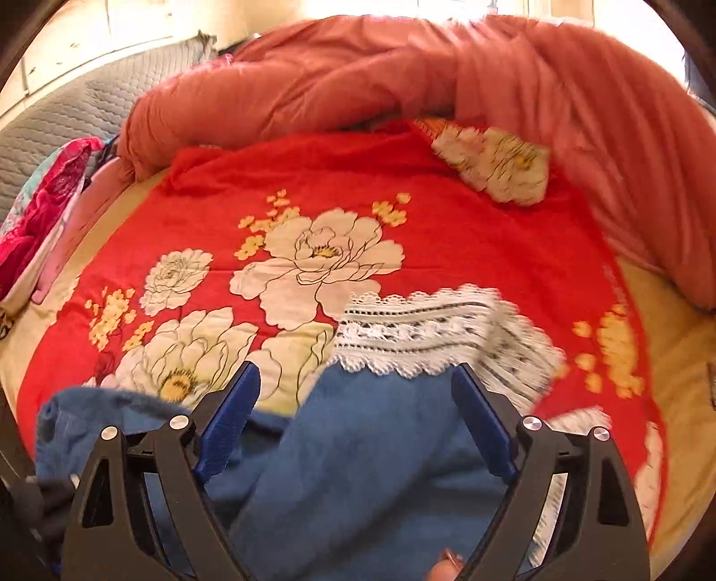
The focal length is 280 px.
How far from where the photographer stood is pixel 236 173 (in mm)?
407

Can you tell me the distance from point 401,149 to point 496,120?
155 mm

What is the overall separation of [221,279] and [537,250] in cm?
33.8

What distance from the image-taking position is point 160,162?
55.2 centimetres

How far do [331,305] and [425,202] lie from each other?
18.0 cm

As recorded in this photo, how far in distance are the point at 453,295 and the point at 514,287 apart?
0.089m

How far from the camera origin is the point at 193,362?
0.685 feet

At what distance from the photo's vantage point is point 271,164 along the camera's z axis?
1.302ft

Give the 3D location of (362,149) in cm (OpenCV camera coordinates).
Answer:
(1.0, -21.5, 36.9)

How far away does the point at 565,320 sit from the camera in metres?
0.191

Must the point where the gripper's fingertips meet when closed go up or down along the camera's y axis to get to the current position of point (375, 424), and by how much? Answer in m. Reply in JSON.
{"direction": "down", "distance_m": 0.038}

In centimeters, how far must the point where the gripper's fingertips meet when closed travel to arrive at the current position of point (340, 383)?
4.9

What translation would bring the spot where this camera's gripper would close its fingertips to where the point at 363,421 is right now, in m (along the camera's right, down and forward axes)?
(0.004, 0.037, 0.018)

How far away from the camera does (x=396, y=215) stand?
30.6 cm

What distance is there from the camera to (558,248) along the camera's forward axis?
23.9 centimetres

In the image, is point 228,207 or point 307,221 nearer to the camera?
point 307,221

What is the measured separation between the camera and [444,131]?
0.315 meters

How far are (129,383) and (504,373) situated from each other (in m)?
0.335

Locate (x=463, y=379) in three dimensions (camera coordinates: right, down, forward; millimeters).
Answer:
(44, 35, 103)

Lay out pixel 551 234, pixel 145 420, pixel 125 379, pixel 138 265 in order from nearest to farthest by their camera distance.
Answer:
pixel 145 420 < pixel 125 379 < pixel 551 234 < pixel 138 265

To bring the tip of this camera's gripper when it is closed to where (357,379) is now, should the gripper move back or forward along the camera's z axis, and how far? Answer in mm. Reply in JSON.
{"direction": "forward", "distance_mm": 45}

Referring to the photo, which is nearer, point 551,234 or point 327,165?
point 551,234

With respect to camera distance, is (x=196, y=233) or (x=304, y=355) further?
(x=196, y=233)

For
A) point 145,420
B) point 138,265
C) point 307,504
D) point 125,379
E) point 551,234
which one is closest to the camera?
point 307,504

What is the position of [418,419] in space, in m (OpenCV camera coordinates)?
(0.036, 0.072, 0.143)

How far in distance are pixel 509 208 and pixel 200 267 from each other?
0.379 m

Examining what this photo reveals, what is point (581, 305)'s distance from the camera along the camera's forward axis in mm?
193
